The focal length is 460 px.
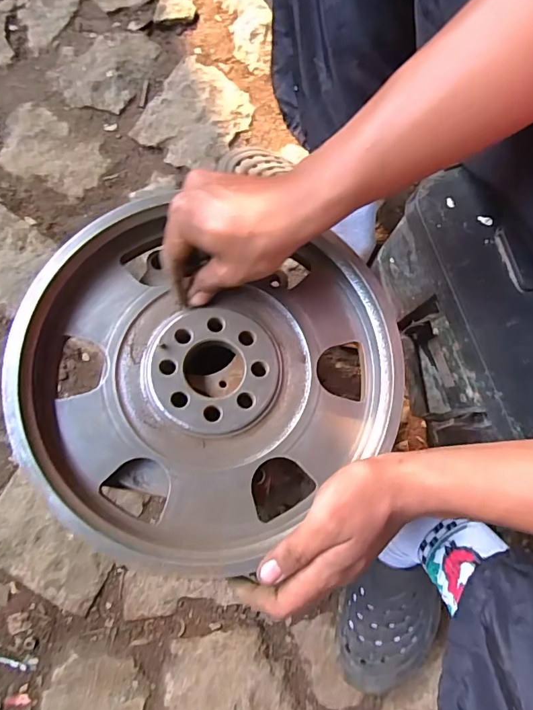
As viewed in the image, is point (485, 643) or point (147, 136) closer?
point (485, 643)

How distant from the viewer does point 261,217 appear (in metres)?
0.313

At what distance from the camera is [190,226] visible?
1.074 ft

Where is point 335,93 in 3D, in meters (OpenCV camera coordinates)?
(0.073, -0.277, 0.475)

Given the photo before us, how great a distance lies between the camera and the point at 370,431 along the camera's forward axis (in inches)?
14.93

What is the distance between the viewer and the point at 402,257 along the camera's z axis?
0.521 meters

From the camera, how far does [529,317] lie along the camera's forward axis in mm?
436

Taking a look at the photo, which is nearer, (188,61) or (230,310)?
(230,310)

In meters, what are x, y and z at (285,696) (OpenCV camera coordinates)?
(0.025, 0.431, 0.587)

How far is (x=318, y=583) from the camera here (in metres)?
0.309

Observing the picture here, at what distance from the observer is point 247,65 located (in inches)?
29.97

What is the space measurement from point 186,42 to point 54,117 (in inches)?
10.12

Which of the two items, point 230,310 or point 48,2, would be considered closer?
point 230,310

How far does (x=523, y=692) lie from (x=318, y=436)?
0.225 meters

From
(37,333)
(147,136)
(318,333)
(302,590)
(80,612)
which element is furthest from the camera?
(147,136)

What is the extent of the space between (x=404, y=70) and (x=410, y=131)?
4.0 centimetres

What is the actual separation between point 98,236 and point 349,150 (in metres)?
0.216

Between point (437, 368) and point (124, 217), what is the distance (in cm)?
41.3

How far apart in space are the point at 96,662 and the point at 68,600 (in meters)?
0.084

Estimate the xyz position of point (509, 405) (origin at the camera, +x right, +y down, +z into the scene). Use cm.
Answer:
(22.2, 4.5, 41.2)

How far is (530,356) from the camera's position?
0.425 m

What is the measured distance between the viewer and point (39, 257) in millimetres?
694

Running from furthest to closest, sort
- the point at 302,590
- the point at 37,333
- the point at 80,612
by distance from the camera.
1. the point at 80,612
2. the point at 37,333
3. the point at 302,590
